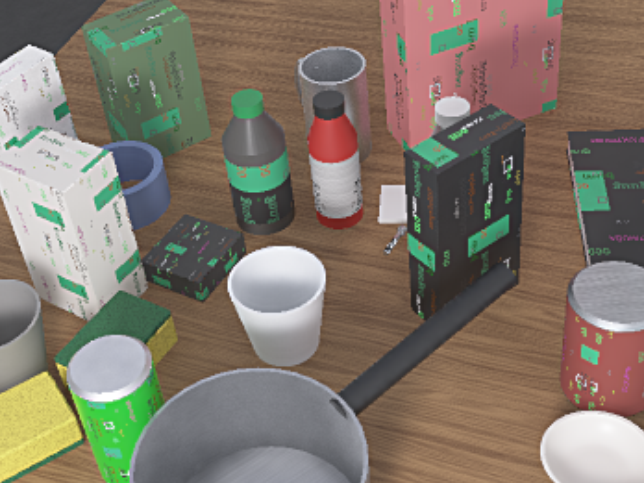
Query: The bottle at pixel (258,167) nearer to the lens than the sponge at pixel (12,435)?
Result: no
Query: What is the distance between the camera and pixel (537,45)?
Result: Close to 1120 mm.
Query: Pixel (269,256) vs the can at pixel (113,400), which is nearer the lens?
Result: Pretty sure it's the can at pixel (113,400).
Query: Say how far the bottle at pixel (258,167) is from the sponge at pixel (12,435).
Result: I'd say 336 mm.
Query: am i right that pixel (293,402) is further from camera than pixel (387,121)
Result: no
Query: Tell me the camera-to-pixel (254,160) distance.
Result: 1010 mm or so.
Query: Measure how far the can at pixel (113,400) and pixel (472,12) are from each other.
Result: 535 mm
